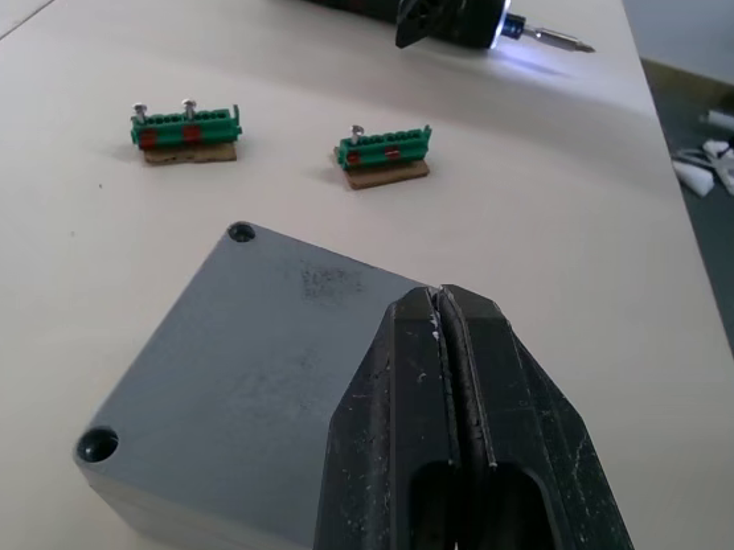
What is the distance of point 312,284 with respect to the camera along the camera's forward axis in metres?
0.14

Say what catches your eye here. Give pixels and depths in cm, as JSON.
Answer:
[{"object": "lid", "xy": [246, 381], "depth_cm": 11.7}]

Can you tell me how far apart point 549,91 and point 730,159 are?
4.696ft

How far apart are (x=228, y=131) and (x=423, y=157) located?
0.09 metres

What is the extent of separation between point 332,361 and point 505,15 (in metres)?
0.30

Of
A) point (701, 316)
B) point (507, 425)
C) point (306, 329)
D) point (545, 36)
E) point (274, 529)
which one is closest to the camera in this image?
point (507, 425)

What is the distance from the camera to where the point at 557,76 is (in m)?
0.33

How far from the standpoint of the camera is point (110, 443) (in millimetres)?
108

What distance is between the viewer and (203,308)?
12.7cm

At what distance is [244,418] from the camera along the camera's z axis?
0.365ft

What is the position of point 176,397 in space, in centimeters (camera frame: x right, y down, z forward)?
(-4.0, 2.6, 11.2)

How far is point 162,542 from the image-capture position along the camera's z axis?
139 mm

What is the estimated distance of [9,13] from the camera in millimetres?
284

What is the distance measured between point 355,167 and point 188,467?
0.537 ft

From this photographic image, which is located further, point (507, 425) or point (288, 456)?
point (288, 456)

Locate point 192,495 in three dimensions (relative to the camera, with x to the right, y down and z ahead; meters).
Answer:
(-0.033, 0.042, 0.101)

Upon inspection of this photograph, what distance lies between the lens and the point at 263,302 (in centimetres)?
13.0

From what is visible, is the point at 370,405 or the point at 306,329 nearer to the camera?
the point at 370,405
